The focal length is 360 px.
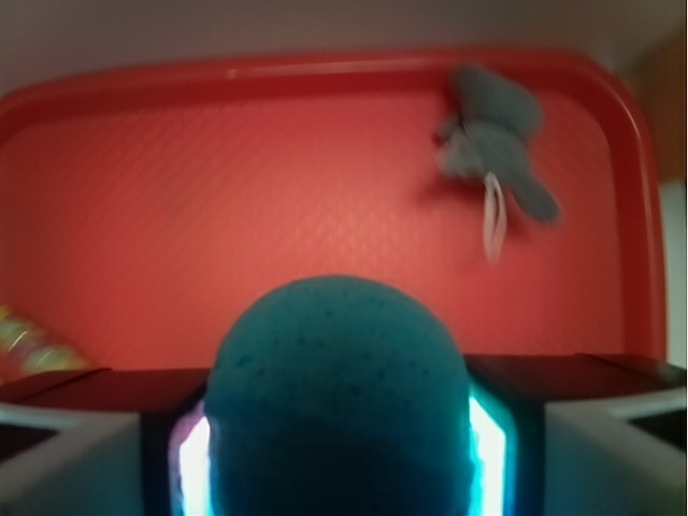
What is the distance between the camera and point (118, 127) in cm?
20.5

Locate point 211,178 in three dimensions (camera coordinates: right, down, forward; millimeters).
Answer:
(-67, -49, 204)

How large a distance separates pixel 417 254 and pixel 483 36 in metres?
0.128

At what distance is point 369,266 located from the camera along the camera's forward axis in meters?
0.204

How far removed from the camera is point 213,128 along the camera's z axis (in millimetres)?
205

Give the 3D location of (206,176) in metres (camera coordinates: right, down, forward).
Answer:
(-0.070, -0.050, 0.204)

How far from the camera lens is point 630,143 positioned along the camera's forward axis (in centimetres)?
19.9

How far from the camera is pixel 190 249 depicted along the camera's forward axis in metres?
0.203

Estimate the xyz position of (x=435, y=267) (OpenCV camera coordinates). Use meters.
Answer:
(0.063, 0.002, 0.204)

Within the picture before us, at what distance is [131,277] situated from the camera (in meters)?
0.202

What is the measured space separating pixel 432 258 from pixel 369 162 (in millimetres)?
67

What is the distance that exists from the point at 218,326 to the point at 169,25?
162 millimetres

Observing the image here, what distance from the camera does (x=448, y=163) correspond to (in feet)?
0.585

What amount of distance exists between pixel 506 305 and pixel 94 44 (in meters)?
0.273

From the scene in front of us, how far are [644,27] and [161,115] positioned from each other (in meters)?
0.286

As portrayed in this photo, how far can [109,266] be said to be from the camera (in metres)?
0.202

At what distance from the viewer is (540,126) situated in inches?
7.65

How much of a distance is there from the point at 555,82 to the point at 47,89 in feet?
1.004
